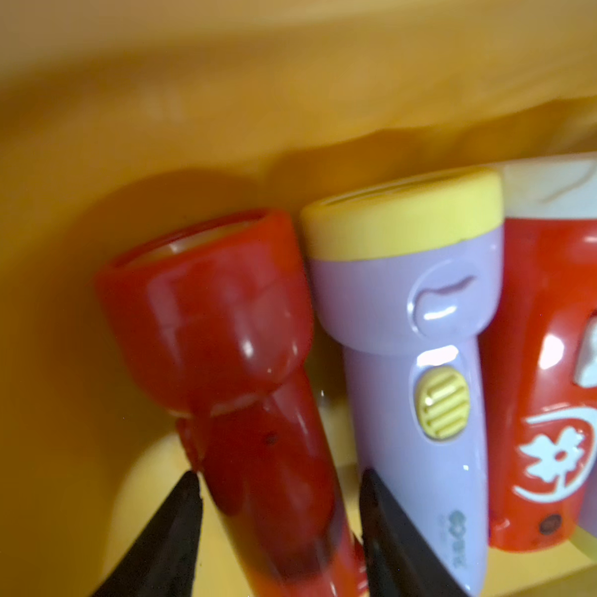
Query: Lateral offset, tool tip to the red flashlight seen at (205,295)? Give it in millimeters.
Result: Left by 14 mm.
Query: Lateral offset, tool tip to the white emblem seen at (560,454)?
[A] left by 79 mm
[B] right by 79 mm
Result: [B]
